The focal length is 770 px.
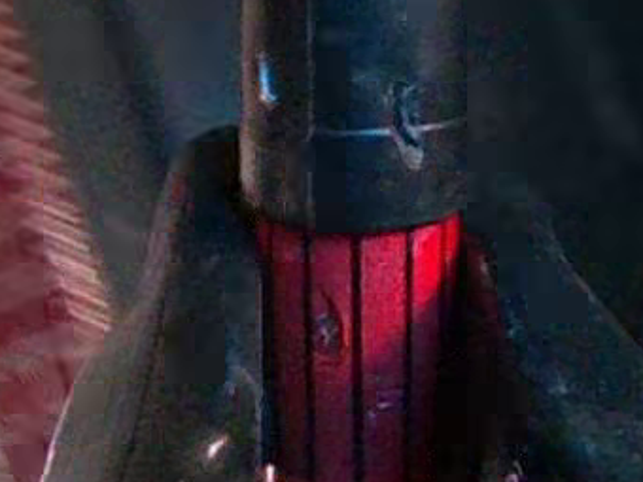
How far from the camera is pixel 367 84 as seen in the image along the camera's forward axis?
0.215 ft

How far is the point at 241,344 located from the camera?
0.066m

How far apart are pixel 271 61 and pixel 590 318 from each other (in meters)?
0.034

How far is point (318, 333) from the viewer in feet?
0.237

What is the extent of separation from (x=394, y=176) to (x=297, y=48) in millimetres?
14

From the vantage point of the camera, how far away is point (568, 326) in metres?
0.064

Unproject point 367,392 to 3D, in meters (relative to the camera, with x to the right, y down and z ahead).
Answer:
(0.004, 0.014, 0.073)

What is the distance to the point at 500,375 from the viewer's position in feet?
0.215

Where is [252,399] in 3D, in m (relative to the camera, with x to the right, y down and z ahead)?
(-0.006, 0.013, 0.064)

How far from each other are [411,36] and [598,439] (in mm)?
35

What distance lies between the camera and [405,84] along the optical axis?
66 millimetres

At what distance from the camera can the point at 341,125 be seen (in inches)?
2.61

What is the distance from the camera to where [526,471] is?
63 mm

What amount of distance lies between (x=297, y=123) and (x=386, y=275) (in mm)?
15

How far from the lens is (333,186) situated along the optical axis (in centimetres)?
6.7

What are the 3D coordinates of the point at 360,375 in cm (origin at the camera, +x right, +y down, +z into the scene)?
(0.4, 1.2, 7.2)
